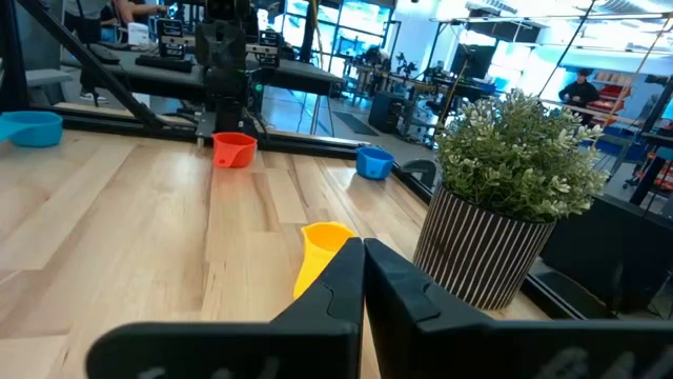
With axes x right, y down, z forward, give the vector in centimetres that goes from the camera to the yellow cup.
[-0.9, 5.4, 42.0]
